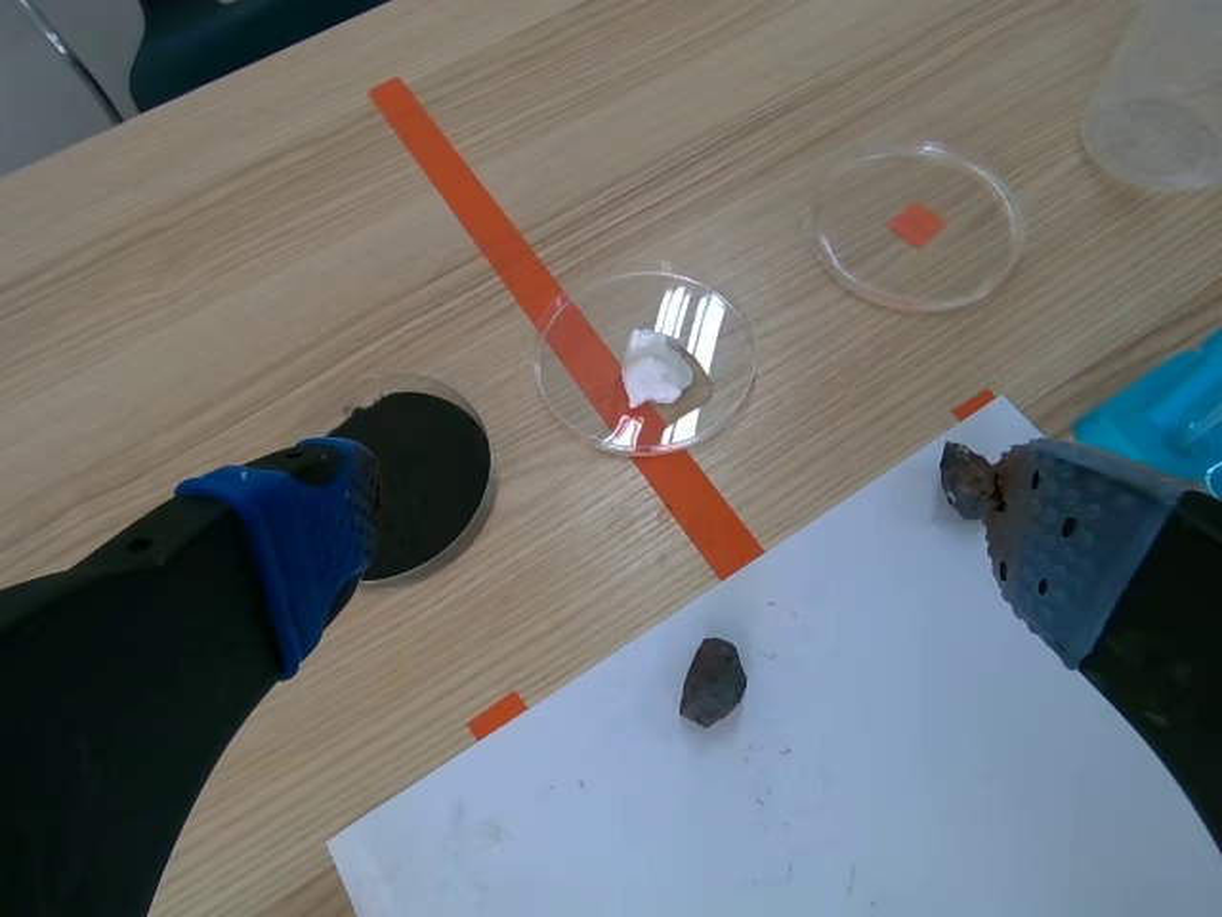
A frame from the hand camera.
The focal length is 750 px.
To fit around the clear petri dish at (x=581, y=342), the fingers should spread 91 mm.
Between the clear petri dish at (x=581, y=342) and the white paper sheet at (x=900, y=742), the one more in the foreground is the white paper sheet.
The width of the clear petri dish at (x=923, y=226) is 92 mm.
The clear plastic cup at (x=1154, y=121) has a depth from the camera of 311 mm.
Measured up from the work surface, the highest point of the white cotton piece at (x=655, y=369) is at 17 mm.
